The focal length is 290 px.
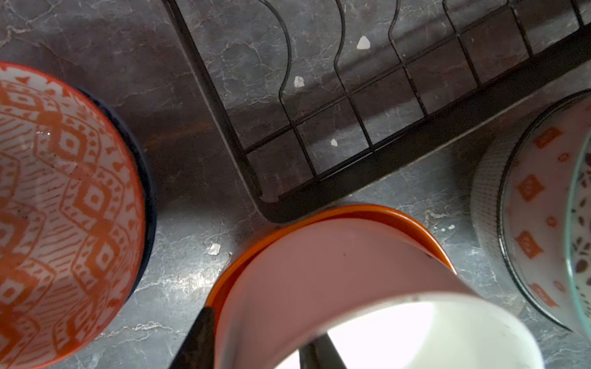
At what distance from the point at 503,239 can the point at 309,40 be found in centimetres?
14.4

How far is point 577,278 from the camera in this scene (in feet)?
0.42

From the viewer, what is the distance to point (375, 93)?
196 mm

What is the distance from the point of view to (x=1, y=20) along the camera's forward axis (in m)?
0.15

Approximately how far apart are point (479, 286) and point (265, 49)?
0.21 metres

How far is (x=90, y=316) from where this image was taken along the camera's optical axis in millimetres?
120

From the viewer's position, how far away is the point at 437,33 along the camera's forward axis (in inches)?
7.79

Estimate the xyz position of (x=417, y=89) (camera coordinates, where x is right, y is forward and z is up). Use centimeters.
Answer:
(7.8, 20.0, 5.9)

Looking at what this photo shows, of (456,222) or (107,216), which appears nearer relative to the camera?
(107,216)

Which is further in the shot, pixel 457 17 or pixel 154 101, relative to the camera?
pixel 457 17

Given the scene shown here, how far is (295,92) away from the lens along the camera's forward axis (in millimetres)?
186

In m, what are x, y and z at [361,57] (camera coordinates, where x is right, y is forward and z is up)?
(0.042, 0.191, 0.078)

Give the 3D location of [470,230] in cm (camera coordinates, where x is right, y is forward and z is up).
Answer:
(11.6, 21.9, -2.7)

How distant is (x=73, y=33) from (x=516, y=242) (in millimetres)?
262

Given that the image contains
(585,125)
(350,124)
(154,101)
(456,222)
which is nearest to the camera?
(585,125)

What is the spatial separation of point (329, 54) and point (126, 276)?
6.39 inches

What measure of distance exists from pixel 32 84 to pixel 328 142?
157 millimetres

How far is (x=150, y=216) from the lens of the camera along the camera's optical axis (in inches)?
4.93

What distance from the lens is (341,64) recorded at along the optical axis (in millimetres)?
189

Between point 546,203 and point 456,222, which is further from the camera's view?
point 456,222

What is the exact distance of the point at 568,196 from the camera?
0.12 metres

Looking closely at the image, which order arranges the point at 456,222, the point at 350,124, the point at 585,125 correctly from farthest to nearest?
the point at 456,222 → the point at 350,124 → the point at 585,125

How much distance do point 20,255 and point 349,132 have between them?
0.20m
